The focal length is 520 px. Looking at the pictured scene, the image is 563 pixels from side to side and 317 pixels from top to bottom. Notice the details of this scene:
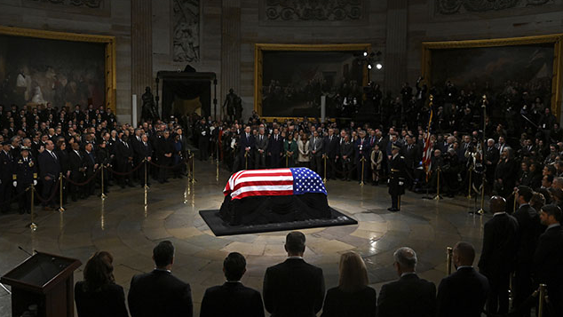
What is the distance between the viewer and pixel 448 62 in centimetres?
2424

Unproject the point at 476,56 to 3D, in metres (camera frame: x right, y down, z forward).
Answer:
(8.73, -4.57, 23.26)

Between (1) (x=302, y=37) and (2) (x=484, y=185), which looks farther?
(1) (x=302, y=37)

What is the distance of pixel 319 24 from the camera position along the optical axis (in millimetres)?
27205

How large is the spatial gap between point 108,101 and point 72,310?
21.5m

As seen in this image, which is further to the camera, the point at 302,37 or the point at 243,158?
the point at 302,37

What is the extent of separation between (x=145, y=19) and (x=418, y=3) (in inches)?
531

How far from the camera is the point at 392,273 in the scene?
8.39m

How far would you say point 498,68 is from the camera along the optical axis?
73.8 ft

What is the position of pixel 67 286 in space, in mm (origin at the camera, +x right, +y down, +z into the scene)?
(-2041, 1216, 4872)

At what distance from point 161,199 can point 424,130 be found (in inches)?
423

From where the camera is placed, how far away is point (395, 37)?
2568cm

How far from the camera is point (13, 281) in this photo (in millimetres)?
4569

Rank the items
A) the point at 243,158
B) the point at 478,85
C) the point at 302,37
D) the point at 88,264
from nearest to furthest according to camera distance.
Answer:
the point at 88,264 → the point at 243,158 → the point at 478,85 → the point at 302,37

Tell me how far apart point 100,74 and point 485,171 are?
1862 centimetres

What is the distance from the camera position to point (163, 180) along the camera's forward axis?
650 inches

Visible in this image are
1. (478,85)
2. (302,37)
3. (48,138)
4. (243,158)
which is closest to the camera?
(48,138)

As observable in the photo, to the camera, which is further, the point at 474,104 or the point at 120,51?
the point at 120,51

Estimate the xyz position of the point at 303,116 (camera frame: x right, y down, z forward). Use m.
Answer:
(1.14, -2.20, 27.23)

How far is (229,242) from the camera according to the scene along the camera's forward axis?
1000cm

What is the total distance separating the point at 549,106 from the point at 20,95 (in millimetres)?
22134

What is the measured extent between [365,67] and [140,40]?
448 inches

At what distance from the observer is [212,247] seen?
31.7ft
